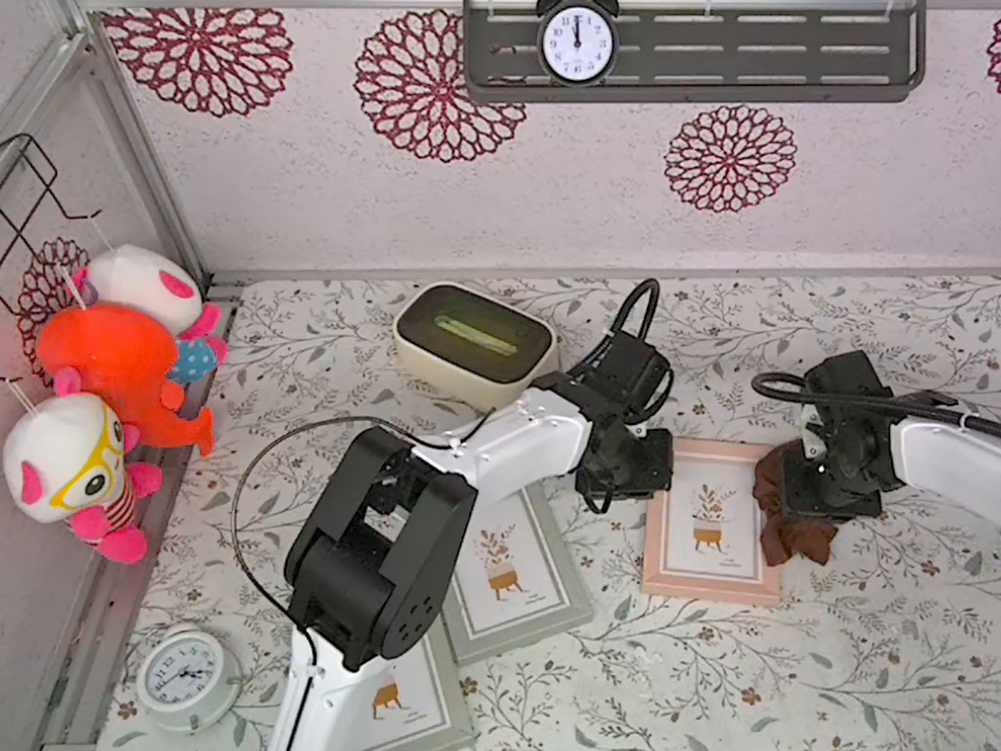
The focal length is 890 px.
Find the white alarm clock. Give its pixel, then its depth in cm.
(190, 677), 84.8 cm
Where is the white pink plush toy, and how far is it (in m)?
(143, 279), 0.958 m
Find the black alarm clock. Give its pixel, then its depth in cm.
(578, 14), 90.7 cm
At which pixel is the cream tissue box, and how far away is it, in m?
(453, 345), 1.079 m
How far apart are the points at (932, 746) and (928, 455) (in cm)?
35.2
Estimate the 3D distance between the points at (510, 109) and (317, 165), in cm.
26.3
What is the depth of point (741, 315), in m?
1.206
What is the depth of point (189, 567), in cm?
96.2
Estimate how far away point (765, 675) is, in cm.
88.9
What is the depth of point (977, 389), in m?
1.121
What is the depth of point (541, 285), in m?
1.234
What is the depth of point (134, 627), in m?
0.937
